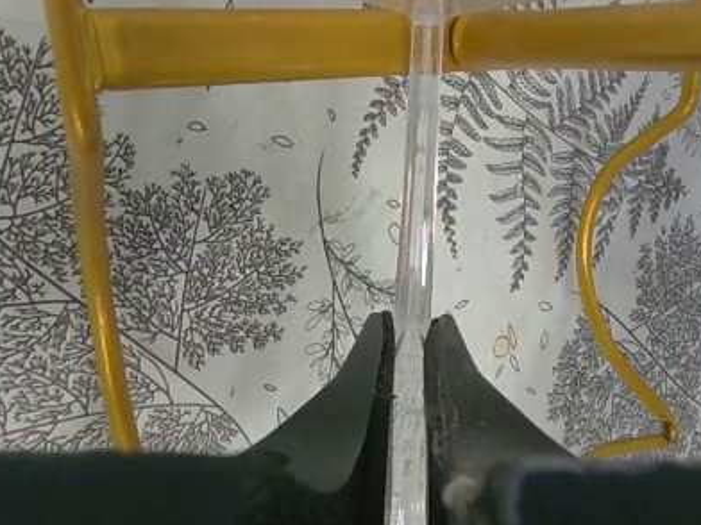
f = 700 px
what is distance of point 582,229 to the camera About 21.6 centimetres.
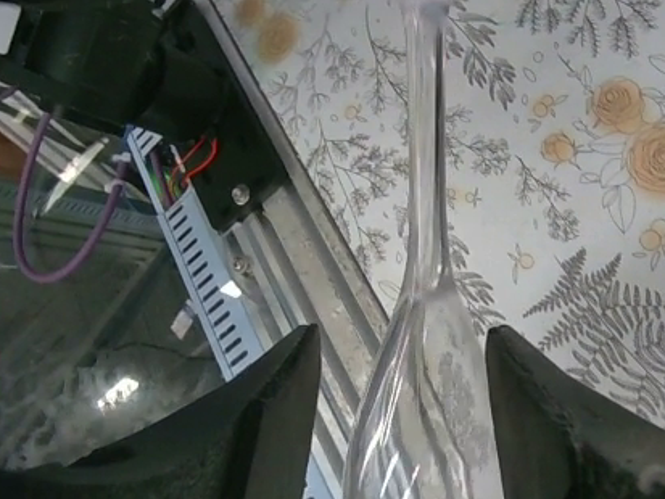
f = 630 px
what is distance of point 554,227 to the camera About 33.6 centimetres.
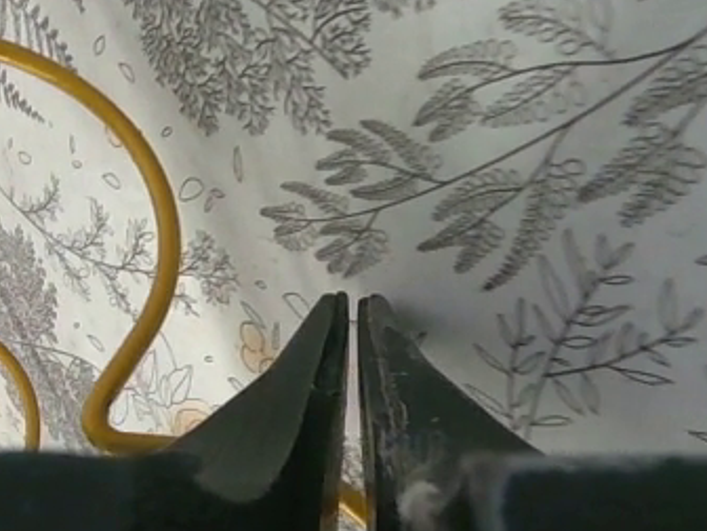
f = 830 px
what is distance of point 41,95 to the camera About 22.5 centimetres.
